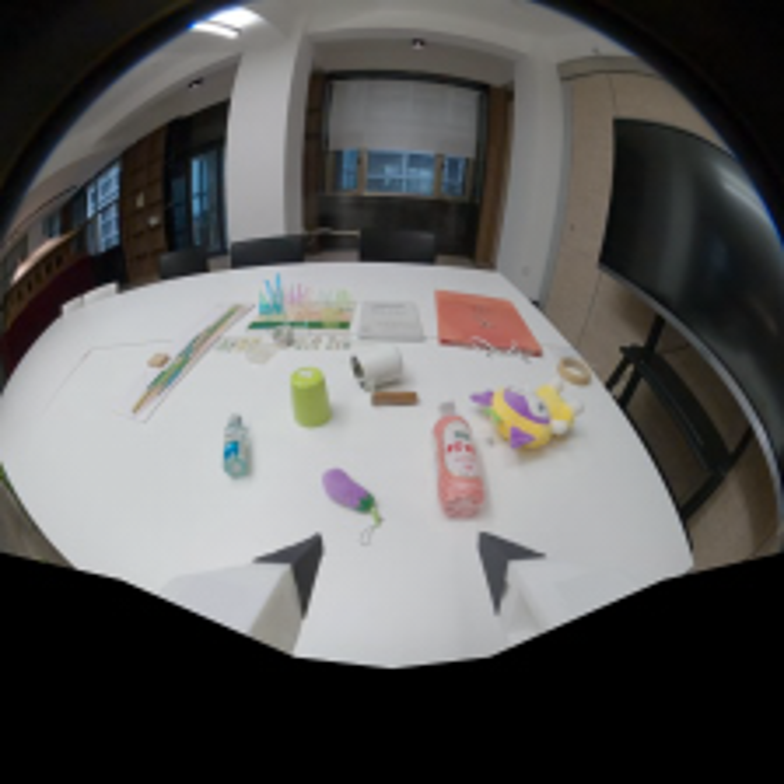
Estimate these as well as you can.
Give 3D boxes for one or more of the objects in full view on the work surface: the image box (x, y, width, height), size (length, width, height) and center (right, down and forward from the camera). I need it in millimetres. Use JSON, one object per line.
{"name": "pink bottle", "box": [434, 402, 49, 116], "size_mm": [171, 59, 65], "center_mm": [93, 106, 448]}
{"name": "purple eggplant toy", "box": [322, 469, 60, 56], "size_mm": [93, 36, 34], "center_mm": [-58, 149, 408]}
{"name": "small blue bottle", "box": [224, 413, 24, 67], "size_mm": [117, 41, 42], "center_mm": [-259, 87, 463]}

